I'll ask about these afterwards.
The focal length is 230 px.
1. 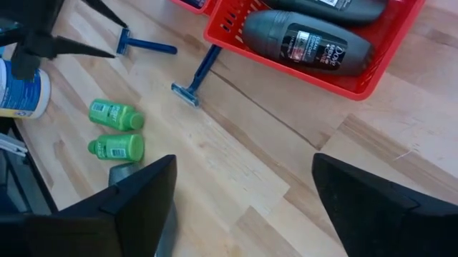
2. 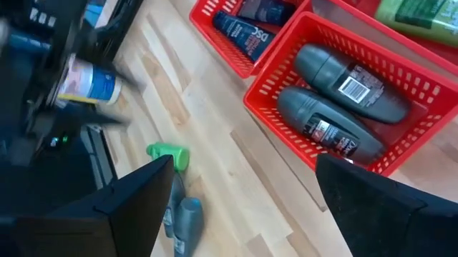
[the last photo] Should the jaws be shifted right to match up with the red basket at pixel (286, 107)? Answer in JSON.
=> {"answer": true}
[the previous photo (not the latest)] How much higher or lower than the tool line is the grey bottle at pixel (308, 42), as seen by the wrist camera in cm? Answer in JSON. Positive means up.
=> {"up_cm": 5.4}
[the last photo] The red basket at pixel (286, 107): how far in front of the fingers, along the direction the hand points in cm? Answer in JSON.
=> {"answer_cm": 14.2}
